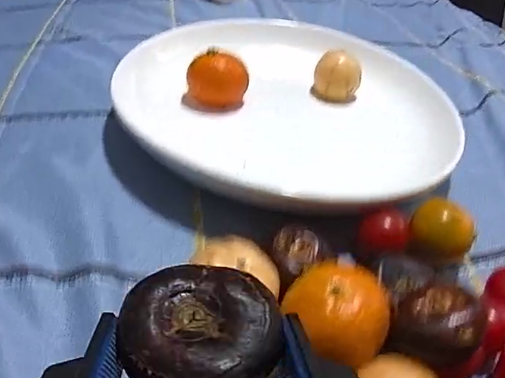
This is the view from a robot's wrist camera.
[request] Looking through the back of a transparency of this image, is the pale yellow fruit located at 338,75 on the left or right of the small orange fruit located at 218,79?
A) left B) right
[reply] A
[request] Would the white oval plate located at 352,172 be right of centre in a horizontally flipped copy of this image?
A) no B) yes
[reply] A
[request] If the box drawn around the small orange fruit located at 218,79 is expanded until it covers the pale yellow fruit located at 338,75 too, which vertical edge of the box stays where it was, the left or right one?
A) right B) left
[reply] B
